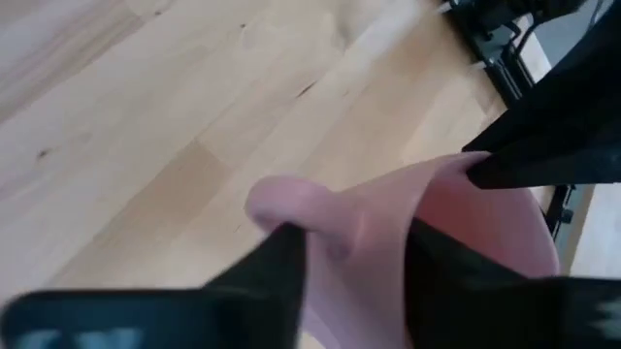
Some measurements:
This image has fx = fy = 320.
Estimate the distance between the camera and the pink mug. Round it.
10 cm

